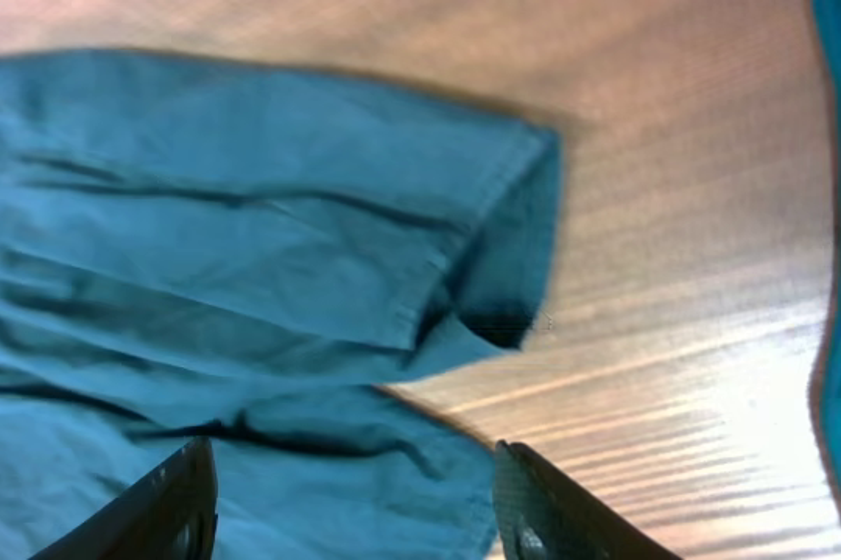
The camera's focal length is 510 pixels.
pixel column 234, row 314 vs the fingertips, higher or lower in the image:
higher
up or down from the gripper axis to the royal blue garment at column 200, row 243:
down
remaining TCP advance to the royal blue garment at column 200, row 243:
23.0 cm
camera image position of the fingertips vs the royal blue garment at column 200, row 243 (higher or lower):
lower
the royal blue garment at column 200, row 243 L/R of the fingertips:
left
